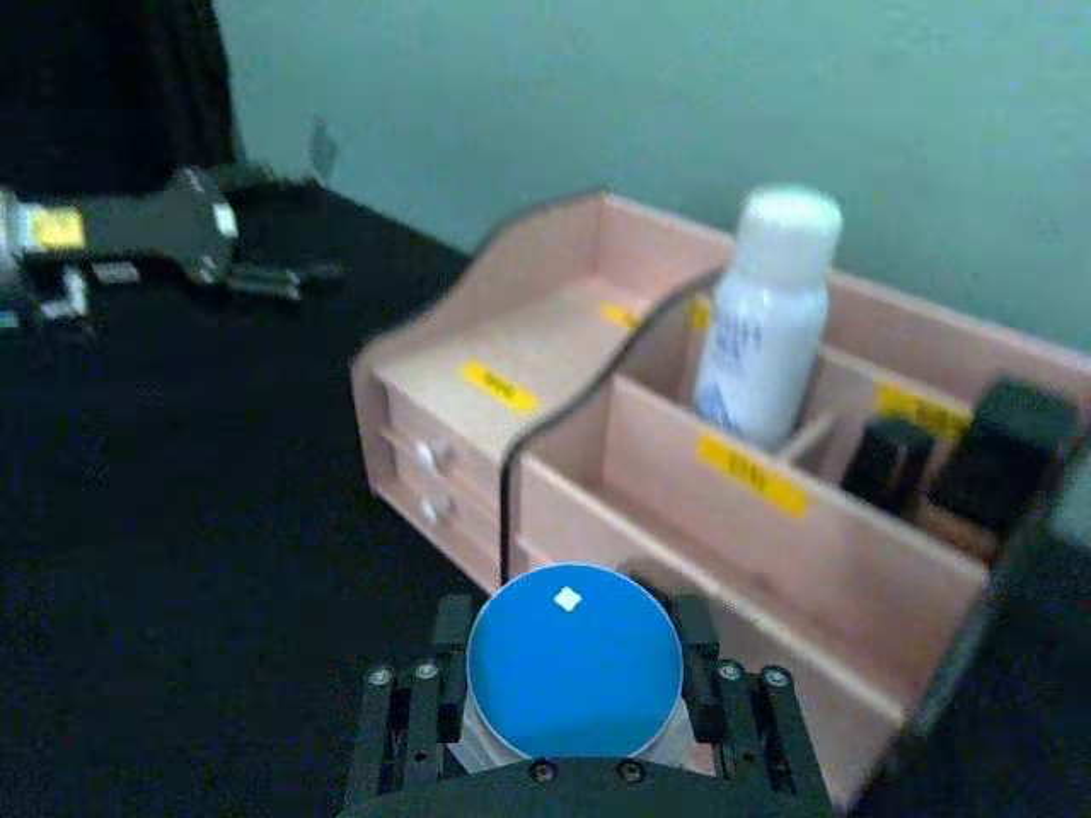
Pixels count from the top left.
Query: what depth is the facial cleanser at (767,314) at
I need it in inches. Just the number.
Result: 9.8
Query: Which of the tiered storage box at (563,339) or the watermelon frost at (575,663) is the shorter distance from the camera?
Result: watermelon frost
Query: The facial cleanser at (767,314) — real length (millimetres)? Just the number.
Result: 100
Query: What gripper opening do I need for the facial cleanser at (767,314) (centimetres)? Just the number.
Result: 4.2
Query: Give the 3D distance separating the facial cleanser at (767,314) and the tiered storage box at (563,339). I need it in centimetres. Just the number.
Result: 14.5
